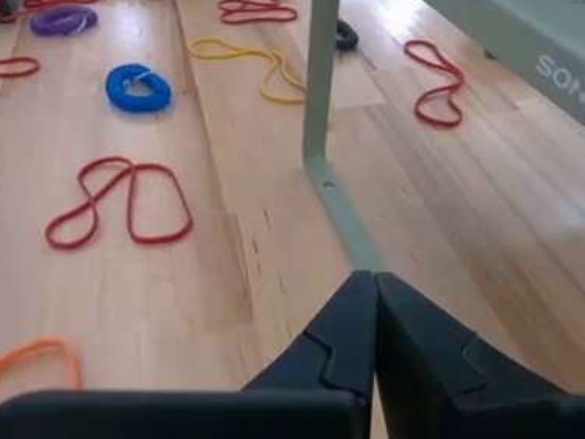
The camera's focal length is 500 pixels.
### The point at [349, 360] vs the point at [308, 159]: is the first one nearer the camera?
yep

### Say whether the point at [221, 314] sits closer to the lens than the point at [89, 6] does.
yep

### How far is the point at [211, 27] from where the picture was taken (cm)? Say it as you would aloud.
forty-six centimetres

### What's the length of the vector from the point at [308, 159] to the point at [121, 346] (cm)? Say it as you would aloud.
sixteen centimetres

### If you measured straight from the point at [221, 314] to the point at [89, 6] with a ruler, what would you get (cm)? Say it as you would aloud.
thirty-nine centimetres

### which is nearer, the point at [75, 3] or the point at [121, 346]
the point at [121, 346]

